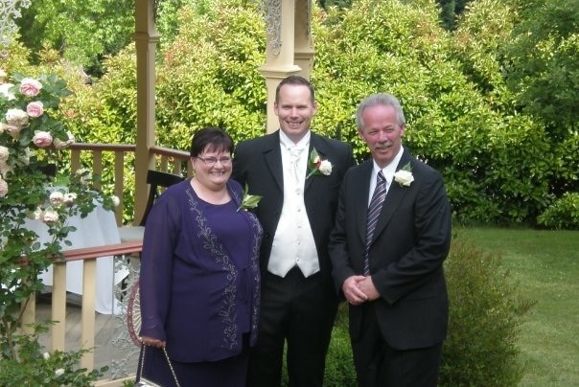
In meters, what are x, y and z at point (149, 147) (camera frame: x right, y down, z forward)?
(-1.34, -0.44, 10.50)

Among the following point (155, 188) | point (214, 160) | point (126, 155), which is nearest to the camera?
point (214, 160)

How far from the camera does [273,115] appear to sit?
7215 mm

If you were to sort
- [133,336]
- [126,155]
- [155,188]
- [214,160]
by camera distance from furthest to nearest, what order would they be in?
1. [126,155]
2. [155,188]
3. [133,336]
4. [214,160]

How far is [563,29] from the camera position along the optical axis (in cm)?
1097

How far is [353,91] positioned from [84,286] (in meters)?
9.51

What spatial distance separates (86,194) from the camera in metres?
5.67

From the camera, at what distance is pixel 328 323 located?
17.4ft

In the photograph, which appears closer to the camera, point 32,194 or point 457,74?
point 32,194

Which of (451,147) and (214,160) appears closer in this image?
(214,160)

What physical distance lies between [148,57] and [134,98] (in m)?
4.37

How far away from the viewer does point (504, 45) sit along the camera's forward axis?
12.6 metres

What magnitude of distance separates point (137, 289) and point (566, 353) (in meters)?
4.98

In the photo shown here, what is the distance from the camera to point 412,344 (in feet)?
16.2

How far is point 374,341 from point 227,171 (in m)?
1.03

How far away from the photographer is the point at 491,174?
15195 mm

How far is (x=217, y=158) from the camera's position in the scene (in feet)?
15.9

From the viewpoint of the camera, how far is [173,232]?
4.80 metres

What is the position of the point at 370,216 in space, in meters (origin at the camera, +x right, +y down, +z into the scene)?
(0.37, 0.11, 5.02)

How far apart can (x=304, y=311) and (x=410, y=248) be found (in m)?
0.61

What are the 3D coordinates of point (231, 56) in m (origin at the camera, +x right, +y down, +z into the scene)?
(-0.78, -1.84, 14.77)

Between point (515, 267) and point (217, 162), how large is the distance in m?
8.98

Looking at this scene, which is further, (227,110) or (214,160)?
(227,110)
